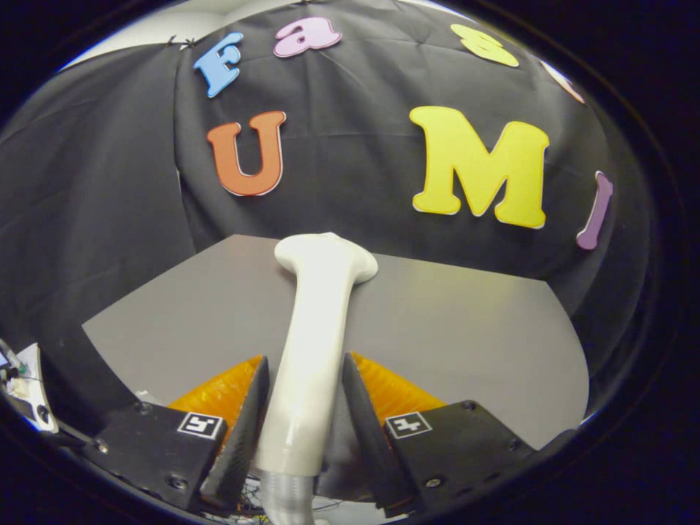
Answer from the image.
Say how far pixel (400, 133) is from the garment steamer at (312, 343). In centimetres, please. 50
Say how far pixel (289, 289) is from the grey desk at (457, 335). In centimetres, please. 16
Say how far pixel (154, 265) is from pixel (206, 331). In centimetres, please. 68
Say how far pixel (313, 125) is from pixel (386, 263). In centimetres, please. 42
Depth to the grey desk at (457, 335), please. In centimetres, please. 17
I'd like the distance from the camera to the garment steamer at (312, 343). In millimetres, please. 131
